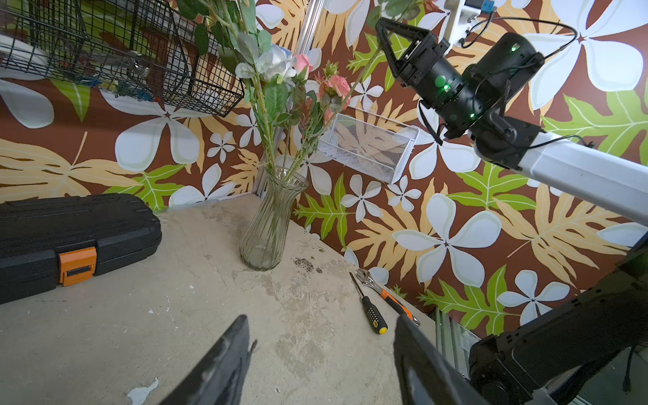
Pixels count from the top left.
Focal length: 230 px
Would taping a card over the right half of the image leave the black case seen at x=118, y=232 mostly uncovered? yes
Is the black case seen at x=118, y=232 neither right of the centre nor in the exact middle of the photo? yes
